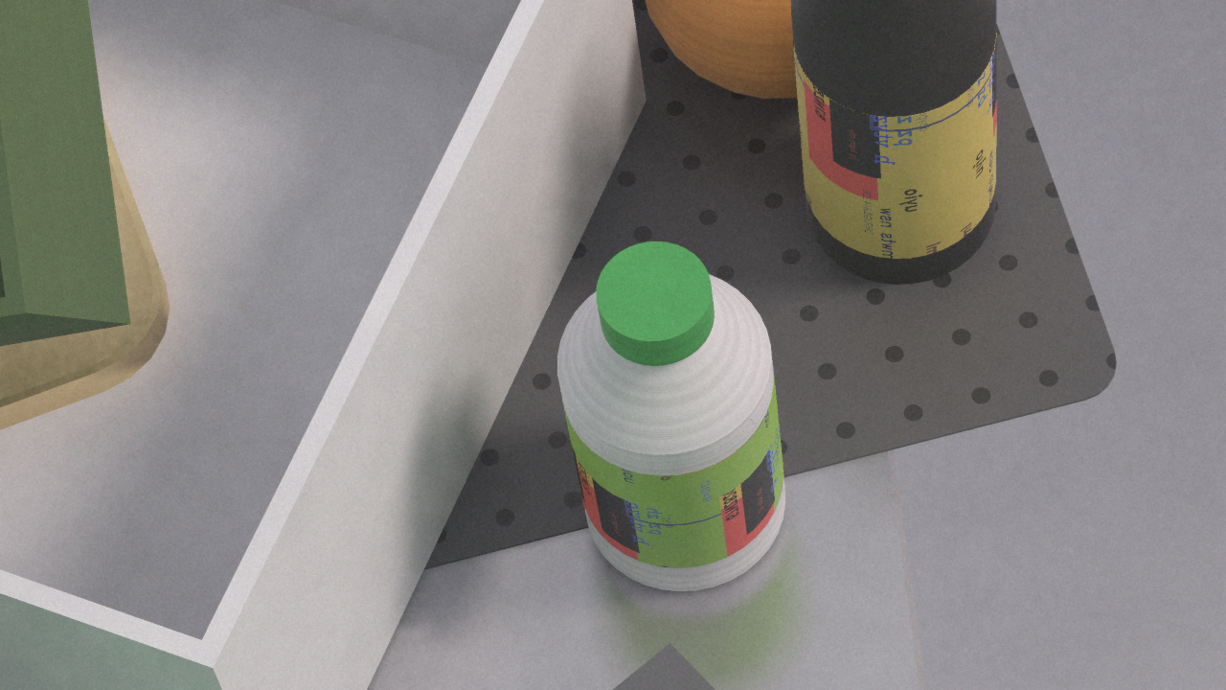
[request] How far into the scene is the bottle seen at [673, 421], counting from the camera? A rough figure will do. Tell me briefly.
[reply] 985 millimetres, roughly.
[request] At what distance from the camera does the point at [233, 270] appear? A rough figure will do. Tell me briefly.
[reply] Looks like 1123 millimetres.
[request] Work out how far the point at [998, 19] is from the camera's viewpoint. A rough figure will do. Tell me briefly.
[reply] Approximately 2196 millimetres.
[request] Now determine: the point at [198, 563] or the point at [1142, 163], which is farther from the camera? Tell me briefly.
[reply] The point at [1142, 163], by depth.
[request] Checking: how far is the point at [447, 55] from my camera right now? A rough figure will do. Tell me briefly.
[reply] The point at [447, 55] sits about 1155 millimetres away.
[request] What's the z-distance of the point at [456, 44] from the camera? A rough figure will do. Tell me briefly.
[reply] Maybe 1148 millimetres.
